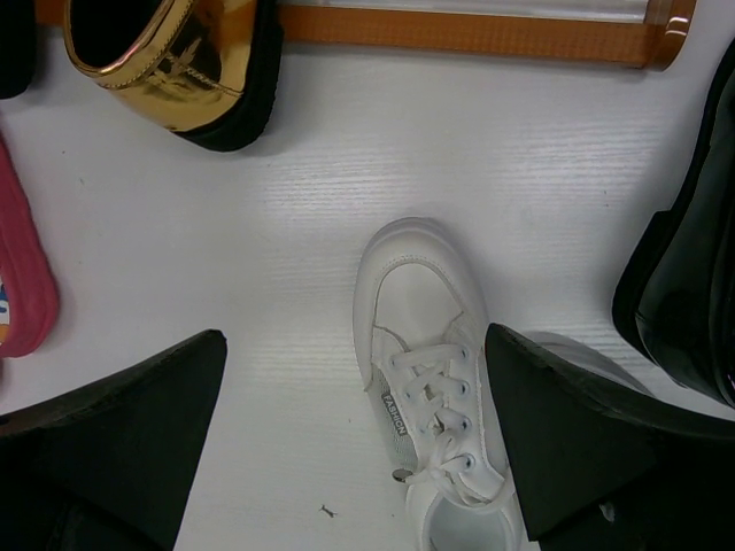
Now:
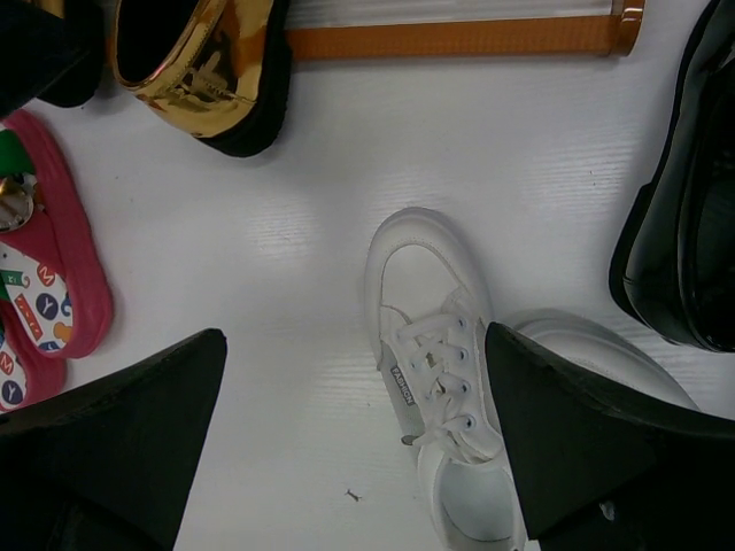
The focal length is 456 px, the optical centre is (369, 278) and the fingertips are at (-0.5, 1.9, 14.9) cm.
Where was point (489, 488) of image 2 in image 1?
[484, 528]
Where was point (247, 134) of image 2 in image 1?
[231, 129]
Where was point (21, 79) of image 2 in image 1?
out of view
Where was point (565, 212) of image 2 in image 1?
[574, 232]
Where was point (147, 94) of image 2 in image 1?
[113, 83]
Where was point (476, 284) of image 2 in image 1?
[478, 308]
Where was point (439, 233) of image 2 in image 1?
[442, 251]
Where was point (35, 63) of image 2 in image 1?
out of view
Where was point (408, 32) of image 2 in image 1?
[421, 21]
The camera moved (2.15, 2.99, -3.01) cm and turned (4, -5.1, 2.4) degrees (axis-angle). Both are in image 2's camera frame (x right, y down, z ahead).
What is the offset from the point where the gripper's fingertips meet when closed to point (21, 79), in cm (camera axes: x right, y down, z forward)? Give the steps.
Same point in image 1: out of view, so can't triangulate
Depth by eye ≈ 19.6 cm
Right of the camera ≈ -15.2 cm
Down from the camera ≈ -8.7 cm
From the fingertips = (right, down, depth) − fingertips = (-15.2, -8.7, 19.6) − (-0.5, 1.9, 14.9) = (-14.7, -10.6, 4.7) cm
Would closing now pinch that exact spot? no
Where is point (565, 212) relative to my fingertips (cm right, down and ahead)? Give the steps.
Same point in image 1: (574, 232)
Lens distortion: small
With the camera's turn undone = (574, 232) rotated by (-4, 5.1, -2.4) degrees = (622, 253)
Parallax in x = 622 − 565 = 57 px
Pixels from centre = 622 − 369 = 253 px
Depth = (focal length × move right − pixels from centre × move ahead) / parallax = (456 × 2.15 − 253 × (-3.01)) / 57 = (980.4 − (-761.53)) / 57 = 1741.93 / 57 = 30.6 cm
Right of the camera = (x − centre x) × depth / focal length = (565 − 369) × 30.6 / 456 = 13.2 cm
Down from the camera = (y − centre y) × depth / focal length = (212 − 278) × 30.6 / 456 = -4.4 cm
From the fingertips = (right, down, depth) − fingertips = (13.2, -4.4, 30.6) − (-0.5, 1.9, 14.9) = (13.7, -6.3, 15.7) cm
Would closing now pinch that exact spot? no
